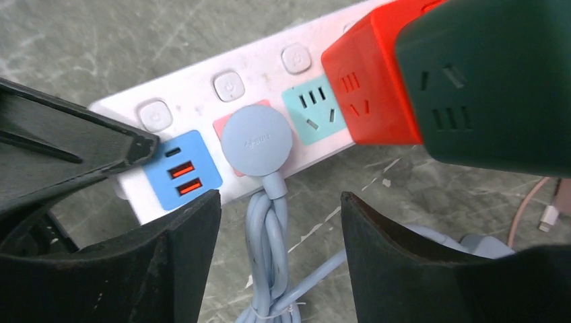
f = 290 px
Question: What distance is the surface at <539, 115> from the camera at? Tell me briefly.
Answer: 0.072 m.

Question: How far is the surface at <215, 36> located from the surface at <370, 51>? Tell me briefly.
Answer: About 0.186 m.

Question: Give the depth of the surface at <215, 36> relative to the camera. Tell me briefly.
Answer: I'd say 0.263 m.

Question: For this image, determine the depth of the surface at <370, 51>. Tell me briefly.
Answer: I'd say 0.123 m.

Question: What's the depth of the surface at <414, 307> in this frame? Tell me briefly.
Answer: About 0.061 m.

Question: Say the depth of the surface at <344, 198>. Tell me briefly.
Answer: Close to 0.140 m.

